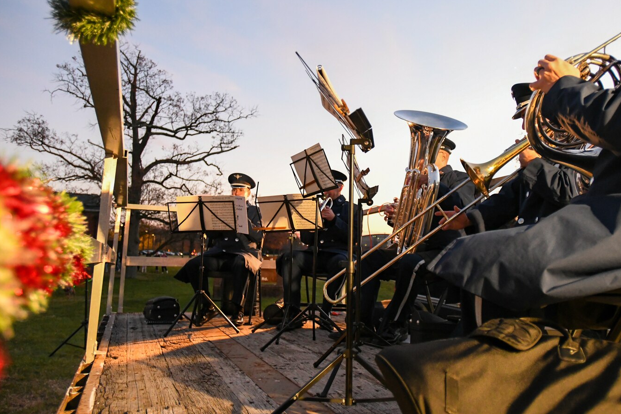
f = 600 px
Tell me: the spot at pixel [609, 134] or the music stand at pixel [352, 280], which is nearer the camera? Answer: spot at pixel [609, 134]
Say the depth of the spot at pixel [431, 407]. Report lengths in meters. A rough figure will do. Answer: 1.1
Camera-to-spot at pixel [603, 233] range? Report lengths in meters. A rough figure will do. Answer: 1.2
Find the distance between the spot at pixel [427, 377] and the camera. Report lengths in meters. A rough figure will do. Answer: 1.1
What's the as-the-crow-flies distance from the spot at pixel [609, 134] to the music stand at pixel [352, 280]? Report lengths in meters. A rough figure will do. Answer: 1.0
